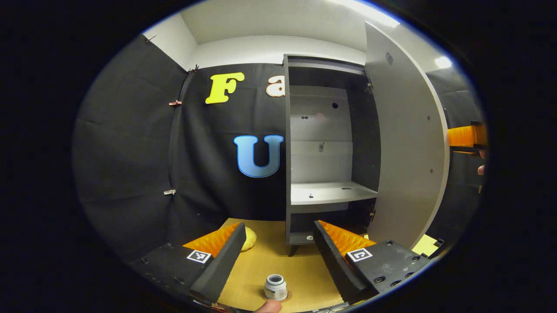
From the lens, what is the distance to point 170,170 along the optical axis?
0.739 meters

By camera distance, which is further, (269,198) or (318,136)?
(269,198)

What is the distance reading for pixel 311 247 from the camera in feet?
1.695

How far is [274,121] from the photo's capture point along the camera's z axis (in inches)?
34.23

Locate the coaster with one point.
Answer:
(285, 297)

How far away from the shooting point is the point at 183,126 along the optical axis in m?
0.802

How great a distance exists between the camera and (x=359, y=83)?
0.499 metres

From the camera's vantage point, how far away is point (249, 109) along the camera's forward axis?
2.819 ft

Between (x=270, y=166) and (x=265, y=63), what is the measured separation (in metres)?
0.956

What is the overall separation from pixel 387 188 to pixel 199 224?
116.7 centimetres

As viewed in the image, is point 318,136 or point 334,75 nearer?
point 334,75

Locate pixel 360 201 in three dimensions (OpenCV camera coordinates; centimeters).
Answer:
(38.3, 23.1, 53.7)

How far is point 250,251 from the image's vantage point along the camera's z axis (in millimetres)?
488

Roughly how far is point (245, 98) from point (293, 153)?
558 mm

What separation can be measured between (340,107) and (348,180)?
18.38 inches

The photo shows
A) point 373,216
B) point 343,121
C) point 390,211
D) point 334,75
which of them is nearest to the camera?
point 390,211

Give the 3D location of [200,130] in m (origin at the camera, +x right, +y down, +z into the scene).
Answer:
(-0.520, -0.212, 0.822)

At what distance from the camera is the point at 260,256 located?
0.457m
